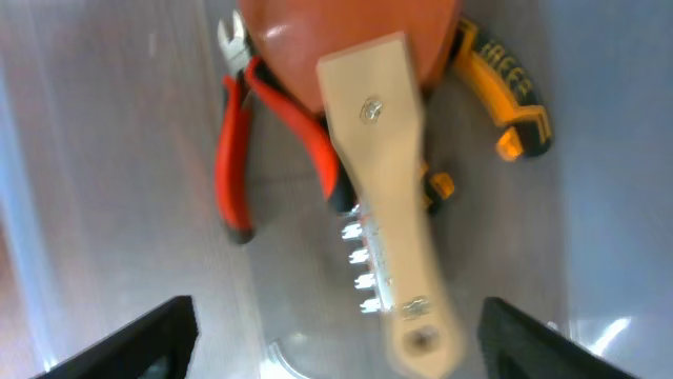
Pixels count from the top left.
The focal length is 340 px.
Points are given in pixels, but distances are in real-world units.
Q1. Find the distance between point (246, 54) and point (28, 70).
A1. Around 5.5 in.

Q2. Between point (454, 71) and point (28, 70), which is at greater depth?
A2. Point (28, 70).

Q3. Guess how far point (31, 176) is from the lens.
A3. Around 8.0 in.

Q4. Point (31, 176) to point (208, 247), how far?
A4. Around 4.7 in.

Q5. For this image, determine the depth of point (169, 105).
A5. Around 7.3 in.

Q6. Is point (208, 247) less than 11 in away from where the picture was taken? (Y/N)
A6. Y.

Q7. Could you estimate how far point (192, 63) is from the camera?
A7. Around 7.1 in.

